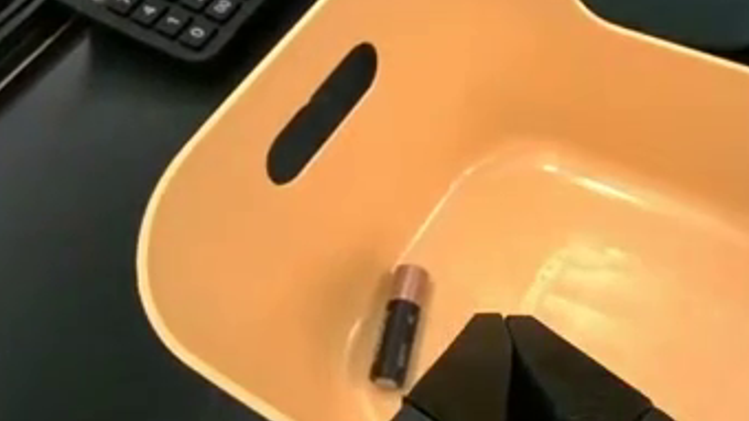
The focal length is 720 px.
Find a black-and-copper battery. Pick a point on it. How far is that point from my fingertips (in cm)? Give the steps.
Where the fingertips would meet: at (502, 351), depth ≈ 11.0 cm
Black-and-copper battery: at (408, 278), depth ≈ 29.8 cm
Ahead = object depth − fingertip depth = 29.8 − 11.0 = 18.8 cm
Right of the fingertips ≈ -2.2 cm
Down from the fingertips ≈ 0.2 cm
Total distance = √(ahead² + right² + down²) = √(18.8² + (-2.2)² + 0.2²) = 18.9 cm
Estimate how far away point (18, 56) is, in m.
0.44
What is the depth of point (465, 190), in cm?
32.5
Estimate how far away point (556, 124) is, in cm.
31.3
